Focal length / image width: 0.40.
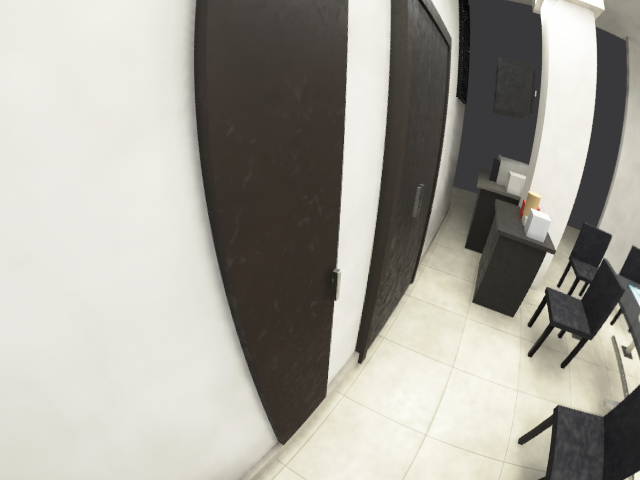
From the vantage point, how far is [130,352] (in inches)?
13.58

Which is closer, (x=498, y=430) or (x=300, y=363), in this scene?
(x=300, y=363)

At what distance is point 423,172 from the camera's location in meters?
1.51

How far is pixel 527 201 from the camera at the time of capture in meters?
1.82

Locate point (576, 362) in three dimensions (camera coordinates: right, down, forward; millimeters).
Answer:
(2370, 1132, 1326)

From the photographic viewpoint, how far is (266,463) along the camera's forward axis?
37.62 inches

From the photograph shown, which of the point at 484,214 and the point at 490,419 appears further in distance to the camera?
the point at 484,214

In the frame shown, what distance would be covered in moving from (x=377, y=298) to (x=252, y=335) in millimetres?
923

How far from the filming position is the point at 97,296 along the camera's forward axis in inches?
11.06

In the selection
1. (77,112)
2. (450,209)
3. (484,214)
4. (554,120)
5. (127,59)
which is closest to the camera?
(77,112)

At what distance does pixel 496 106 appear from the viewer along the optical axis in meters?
2.21

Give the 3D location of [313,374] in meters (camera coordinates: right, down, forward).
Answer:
(-0.028, 0.586, 1.018)

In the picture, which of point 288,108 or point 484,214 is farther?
point 484,214

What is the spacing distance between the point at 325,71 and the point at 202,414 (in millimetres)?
924

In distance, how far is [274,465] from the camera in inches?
40.28

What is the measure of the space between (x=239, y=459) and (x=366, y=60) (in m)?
1.61

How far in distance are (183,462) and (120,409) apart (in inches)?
15.52

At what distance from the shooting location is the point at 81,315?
0.849ft

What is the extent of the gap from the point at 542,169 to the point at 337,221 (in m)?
2.49

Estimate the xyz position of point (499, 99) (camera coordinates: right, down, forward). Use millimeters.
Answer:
(2072, -1622, 2155)

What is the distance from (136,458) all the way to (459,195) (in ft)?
19.76

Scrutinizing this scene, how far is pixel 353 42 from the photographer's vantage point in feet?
1.95

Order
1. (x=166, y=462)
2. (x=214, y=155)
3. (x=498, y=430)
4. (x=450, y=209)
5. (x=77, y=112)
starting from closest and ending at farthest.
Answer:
1. (x=77, y=112)
2. (x=214, y=155)
3. (x=166, y=462)
4. (x=498, y=430)
5. (x=450, y=209)
